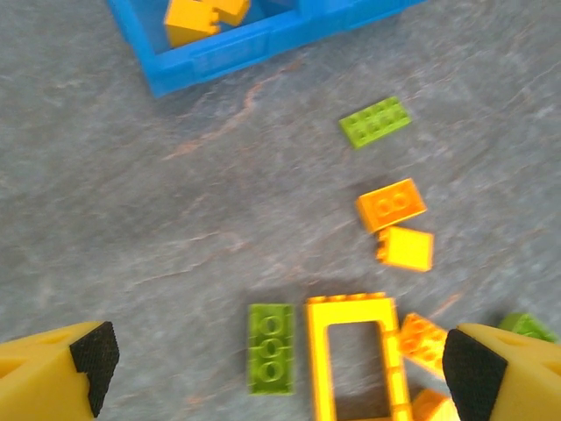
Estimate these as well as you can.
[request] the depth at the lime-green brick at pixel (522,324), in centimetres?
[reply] 27.7
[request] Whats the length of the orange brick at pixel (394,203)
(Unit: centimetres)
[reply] 5.3
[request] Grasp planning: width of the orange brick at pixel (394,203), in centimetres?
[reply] 3.2
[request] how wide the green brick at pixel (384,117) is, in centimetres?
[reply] 3.1
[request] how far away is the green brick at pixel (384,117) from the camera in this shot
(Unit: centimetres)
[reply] 33.0
